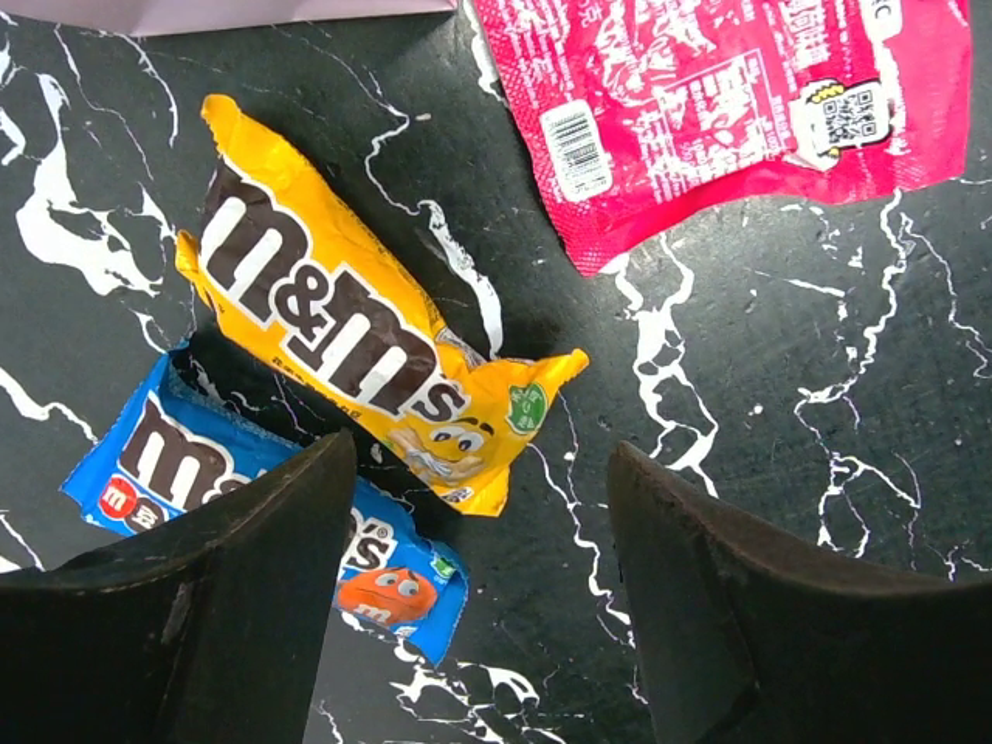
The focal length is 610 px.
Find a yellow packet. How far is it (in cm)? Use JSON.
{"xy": [301, 285], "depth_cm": 14.0}
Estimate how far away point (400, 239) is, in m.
0.17
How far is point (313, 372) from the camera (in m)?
0.15
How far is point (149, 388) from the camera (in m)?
0.17
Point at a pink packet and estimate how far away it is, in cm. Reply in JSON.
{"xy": [662, 109], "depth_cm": 14.5}
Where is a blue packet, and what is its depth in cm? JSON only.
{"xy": [177, 450], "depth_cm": 16.4}
